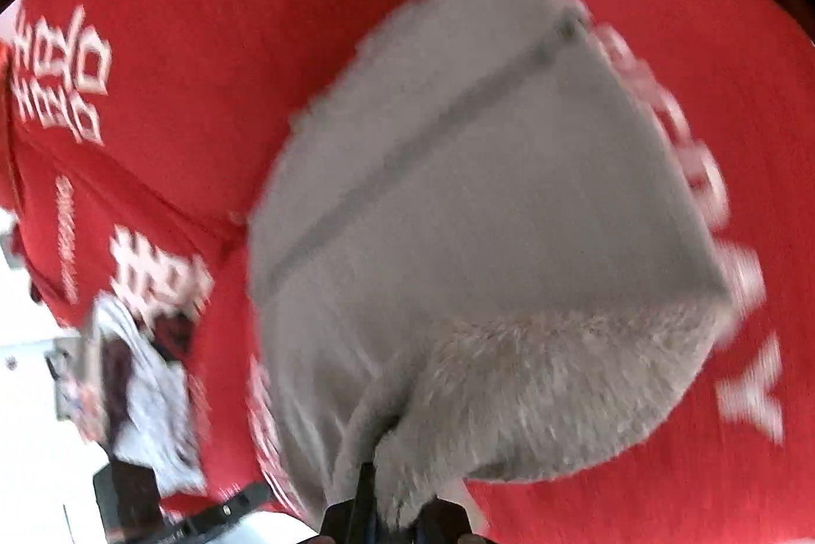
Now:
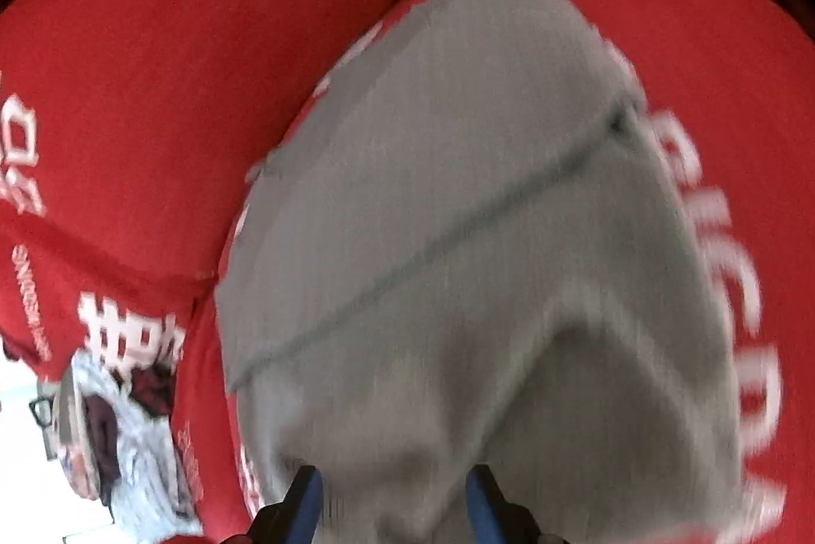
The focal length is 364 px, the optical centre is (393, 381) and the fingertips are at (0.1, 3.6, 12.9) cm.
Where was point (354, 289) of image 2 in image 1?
[378, 161]
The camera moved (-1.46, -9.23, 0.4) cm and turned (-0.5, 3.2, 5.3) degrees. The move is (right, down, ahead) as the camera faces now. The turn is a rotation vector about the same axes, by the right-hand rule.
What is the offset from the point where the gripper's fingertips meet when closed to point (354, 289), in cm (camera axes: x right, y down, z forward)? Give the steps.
In image 1: (378, 161)
Lens distortion: too large to triangulate
Depth ≈ 21.3 cm
Right of the camera ≈ -2.4 cm
Down from the camera ≈ -5.5 cm
From the fingertips = (right, down, depth) - fingertips = (-2.4, -5.5, 21.3) - (0.1, 3.6, 12.9) = (-2.5, -9.1, 8.4) cm
Would closing now pinch that exact spot? no
